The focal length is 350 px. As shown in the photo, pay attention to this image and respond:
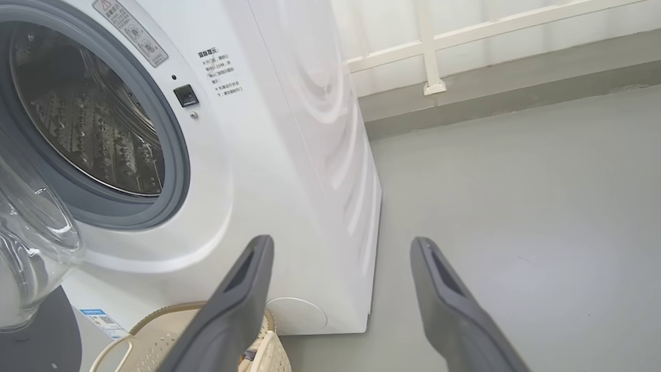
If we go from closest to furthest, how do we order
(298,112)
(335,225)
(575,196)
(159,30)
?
(159,30)
(298,112)
(335,225)
(575,196)

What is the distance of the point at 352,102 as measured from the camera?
2.140 feet

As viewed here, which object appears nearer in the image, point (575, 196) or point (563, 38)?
point (575, 196)

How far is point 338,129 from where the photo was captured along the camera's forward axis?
543mm

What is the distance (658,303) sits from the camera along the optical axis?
17.66 inches

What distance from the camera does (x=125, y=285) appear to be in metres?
0.563

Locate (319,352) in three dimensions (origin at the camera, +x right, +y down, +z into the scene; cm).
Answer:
(-1.8, 26.9, 55.6)

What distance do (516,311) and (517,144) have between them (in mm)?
479

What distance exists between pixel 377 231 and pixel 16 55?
63.7cm

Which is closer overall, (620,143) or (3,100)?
(3,100)

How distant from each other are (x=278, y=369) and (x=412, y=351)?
19.6 centimetres

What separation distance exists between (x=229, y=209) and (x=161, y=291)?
0.801 feet

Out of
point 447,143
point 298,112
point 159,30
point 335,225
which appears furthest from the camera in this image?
point 447,143

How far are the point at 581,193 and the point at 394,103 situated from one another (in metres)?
0.584

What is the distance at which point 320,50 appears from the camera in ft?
1.669

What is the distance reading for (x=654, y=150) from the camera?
0.674 m

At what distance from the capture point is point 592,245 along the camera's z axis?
55.4 cm

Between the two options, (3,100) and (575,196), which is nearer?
(3,100)

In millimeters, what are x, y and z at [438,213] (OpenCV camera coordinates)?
(230, 60, 738)

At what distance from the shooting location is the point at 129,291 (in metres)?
0.572

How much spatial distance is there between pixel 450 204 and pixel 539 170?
0.681 ft

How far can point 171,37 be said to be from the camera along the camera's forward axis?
0.310 metres

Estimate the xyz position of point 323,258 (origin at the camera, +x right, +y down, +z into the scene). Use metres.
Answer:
(-0.010, 0.093, 0.444)
